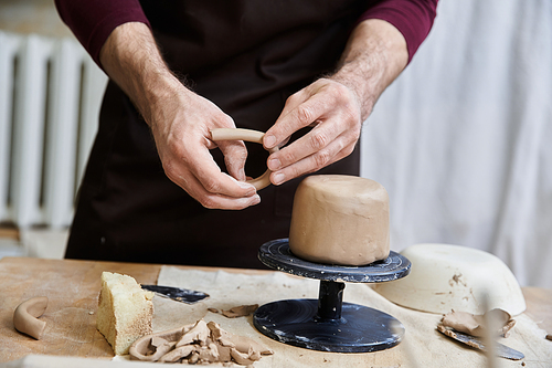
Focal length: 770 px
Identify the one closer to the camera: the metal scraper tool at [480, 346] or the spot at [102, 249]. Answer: metal scraper tool at [480, 346]
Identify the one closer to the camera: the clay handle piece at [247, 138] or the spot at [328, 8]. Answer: clay handle piece at [247, 138]
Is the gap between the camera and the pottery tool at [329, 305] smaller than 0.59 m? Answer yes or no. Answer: no
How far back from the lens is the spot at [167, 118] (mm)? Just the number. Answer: 844
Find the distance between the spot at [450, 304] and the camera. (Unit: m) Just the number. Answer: 0.940
